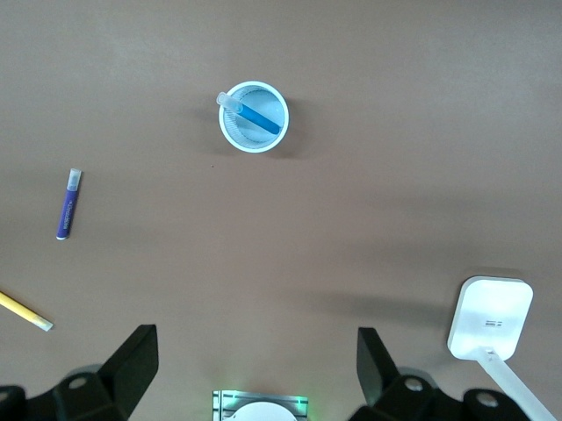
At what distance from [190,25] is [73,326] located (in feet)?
1.935

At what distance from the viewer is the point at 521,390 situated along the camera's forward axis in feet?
1.682

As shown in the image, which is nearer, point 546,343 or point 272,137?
point 272,137

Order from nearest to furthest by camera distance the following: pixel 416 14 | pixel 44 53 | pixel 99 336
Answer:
pixel 416 14, pixel 44 53, pixel 99 336

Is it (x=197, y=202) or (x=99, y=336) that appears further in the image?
(x=99, y=336)

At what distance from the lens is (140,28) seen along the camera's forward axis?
0.498m

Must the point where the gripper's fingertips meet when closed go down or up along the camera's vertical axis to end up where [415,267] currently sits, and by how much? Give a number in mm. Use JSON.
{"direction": "down", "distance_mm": 37}

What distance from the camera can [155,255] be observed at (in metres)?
0.606

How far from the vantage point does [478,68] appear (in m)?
0.500

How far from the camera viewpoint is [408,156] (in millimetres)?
541

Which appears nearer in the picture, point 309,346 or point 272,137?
point 272,137

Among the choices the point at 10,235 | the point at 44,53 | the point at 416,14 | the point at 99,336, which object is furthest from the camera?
the point at 99,336

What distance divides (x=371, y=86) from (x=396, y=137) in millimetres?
87

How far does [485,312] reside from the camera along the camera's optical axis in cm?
59.6

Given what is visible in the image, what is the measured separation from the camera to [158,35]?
50.0cm

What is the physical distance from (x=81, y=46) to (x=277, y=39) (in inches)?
11.67

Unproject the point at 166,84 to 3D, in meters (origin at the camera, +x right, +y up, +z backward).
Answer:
(-0.180, 0.196, -0.520)

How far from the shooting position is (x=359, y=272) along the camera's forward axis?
0.602 meters

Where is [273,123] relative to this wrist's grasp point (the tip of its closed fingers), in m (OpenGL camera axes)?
(-0.003, 0.191, -0.340)

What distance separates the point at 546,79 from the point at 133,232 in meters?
0.700

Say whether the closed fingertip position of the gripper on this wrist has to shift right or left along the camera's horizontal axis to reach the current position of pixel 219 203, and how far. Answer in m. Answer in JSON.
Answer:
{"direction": "left", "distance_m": 0.097}

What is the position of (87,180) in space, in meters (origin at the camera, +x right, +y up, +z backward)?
(-0.330, 0.053, -0.569)

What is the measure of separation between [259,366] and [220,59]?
56.0 cm

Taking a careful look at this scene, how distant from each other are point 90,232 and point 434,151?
0.600m

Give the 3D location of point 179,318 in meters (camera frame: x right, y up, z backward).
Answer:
(-0.196, -0.203, -0.642)

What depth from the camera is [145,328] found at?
142 mm

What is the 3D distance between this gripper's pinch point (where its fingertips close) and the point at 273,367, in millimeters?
561
